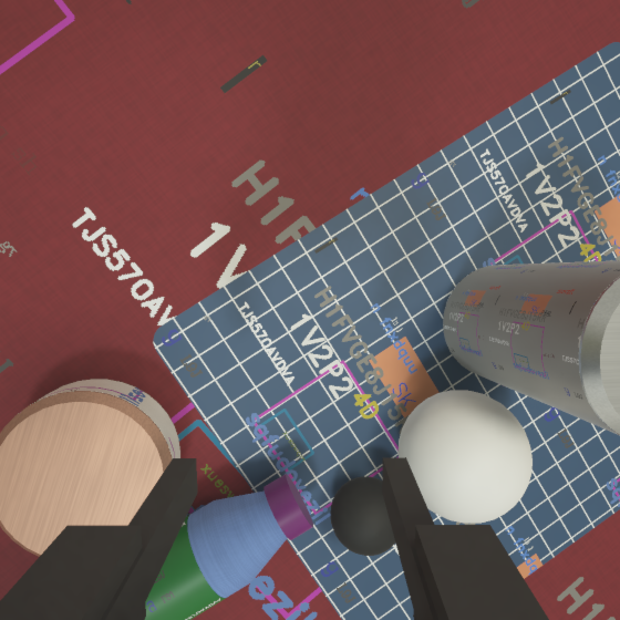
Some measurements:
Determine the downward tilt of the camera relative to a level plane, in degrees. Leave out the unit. 81
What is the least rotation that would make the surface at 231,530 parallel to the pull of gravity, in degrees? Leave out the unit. 49
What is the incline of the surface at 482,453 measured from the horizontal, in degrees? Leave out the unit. 23
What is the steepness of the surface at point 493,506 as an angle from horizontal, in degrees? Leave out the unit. 25
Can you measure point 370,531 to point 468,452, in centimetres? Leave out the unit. 6.6
